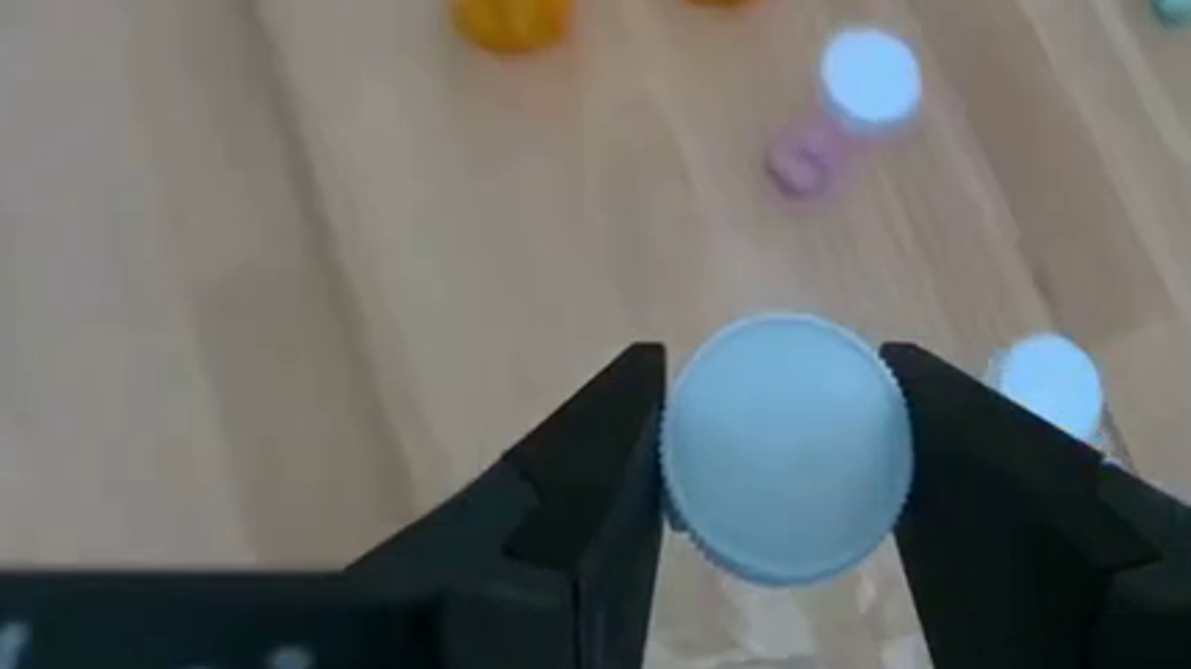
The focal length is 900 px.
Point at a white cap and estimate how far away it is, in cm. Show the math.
Location: (789, 456)
Endpoints: (787, 315), (787, 584)
Size in the image = 584 − 315 = 269 px
Physical size ≈ 2.6 cm
Distance = focal length × physical size / size in the image = 900 × 2.6 / 269 = 8.7 cm
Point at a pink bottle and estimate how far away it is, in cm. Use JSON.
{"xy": [870, 76], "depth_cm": 22.4}
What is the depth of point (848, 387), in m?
0.091
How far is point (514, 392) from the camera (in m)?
0.246
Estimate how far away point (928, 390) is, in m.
0.088
